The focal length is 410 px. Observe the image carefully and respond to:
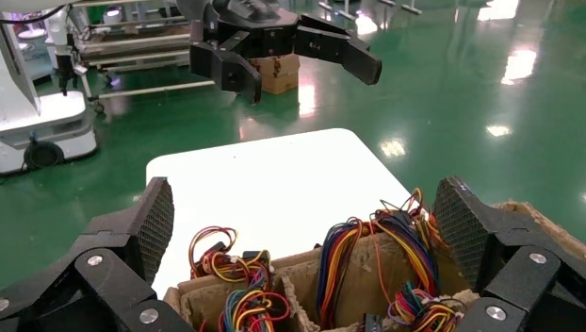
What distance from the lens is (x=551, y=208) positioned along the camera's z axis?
179.9 centimetres

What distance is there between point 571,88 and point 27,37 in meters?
4.280

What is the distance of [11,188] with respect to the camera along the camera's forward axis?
6.163ft

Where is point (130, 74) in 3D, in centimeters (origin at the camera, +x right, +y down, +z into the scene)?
(-123.4, -68.8, 305.9)

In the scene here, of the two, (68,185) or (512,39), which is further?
(512,39)

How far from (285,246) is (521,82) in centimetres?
282.0

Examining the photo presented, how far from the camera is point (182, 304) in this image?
36.5cm

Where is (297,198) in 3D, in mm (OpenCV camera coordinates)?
(8, 71, 902)

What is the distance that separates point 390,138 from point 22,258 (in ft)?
6.010

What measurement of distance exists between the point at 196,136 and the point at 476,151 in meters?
1.513

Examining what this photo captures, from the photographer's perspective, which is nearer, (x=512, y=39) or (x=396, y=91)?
(x=396, y=91)

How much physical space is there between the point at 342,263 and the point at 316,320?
0.216ft

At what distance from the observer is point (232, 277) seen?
0.373 metres

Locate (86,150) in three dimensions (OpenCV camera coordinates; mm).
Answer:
(-1084, -81, 2101)

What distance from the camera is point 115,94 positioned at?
263.5 cm

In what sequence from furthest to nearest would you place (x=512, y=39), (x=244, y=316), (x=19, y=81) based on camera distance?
(x=512, y=39)
(x=19, y=81)
(x=244, y=316)

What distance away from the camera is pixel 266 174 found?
979mm

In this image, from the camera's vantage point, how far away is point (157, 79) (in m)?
2.979

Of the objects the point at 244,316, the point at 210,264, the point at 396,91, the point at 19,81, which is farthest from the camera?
the point at 396,91

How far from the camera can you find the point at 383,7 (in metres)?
4.833

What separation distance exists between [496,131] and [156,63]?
7.466ft

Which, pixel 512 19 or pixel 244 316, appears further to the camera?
pixel 512 19

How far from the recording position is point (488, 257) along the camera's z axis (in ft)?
0.382
